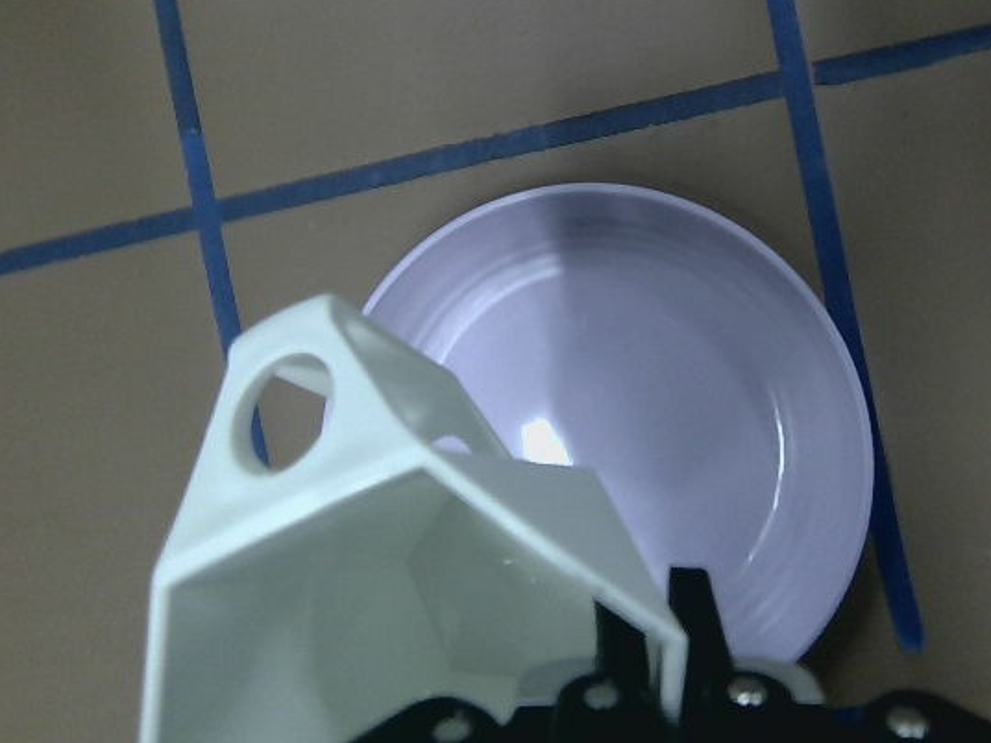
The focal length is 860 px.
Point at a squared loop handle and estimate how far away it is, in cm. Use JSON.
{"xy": [278, 403], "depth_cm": 34.5}
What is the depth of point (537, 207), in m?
0.307
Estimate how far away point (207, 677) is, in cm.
13.4
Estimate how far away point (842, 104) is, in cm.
31.5
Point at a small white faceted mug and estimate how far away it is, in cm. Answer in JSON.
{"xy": [376, 568], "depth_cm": 17.1}
